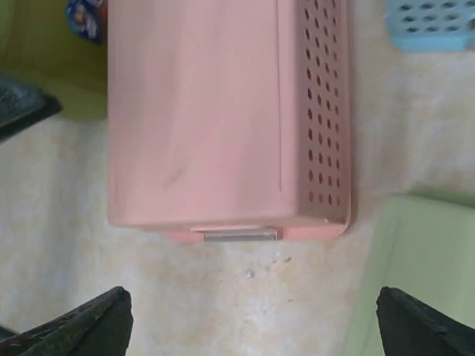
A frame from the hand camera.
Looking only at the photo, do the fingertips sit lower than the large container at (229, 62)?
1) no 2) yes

2

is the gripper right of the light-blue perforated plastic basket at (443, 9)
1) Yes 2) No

2

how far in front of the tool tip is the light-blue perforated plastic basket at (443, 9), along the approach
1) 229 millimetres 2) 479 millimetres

1

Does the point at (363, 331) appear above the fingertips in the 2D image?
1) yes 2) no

2

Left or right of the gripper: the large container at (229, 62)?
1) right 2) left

2

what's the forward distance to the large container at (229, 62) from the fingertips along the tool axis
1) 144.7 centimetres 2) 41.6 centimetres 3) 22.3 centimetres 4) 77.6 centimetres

3

